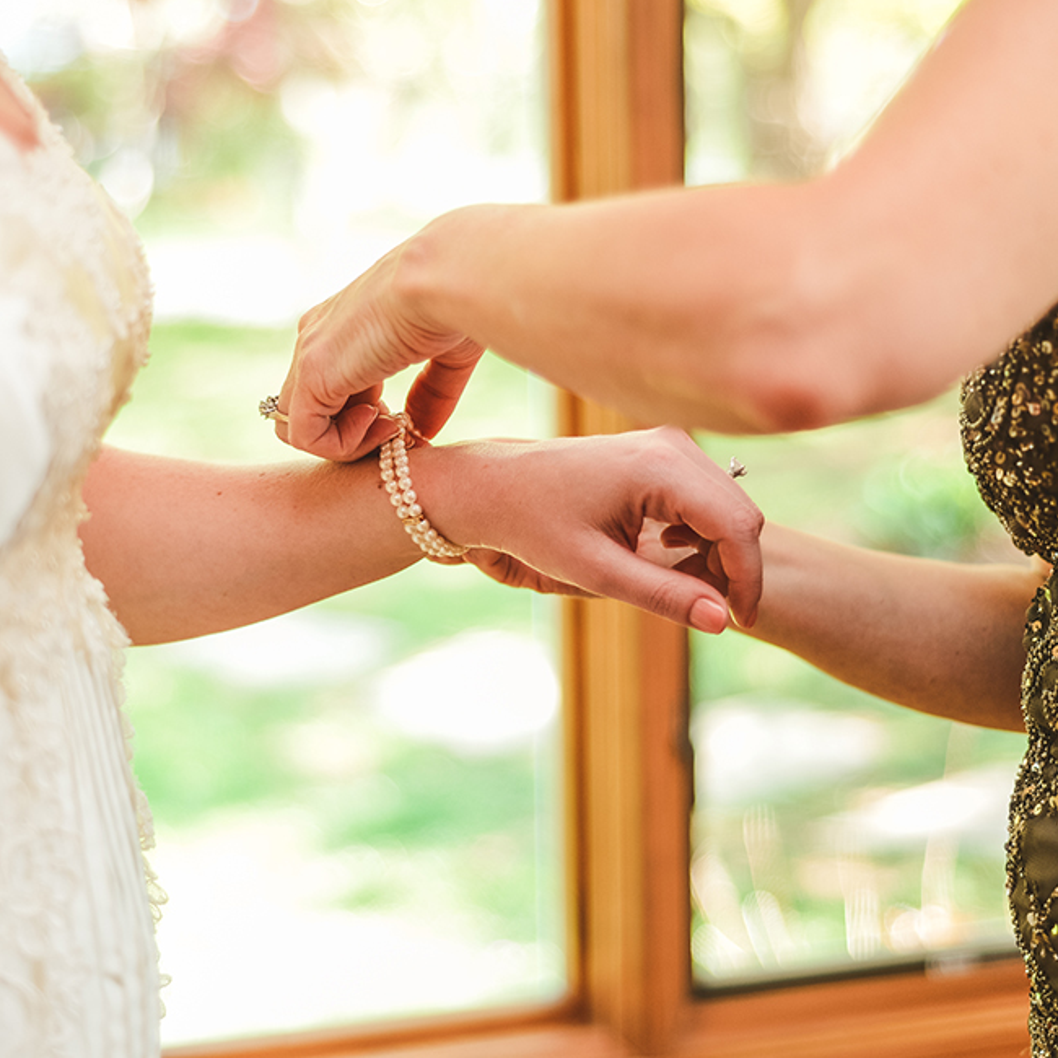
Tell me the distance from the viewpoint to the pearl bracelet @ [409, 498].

approximately 69.0 centimetres

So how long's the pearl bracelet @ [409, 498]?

approximately 6.0 centimetres

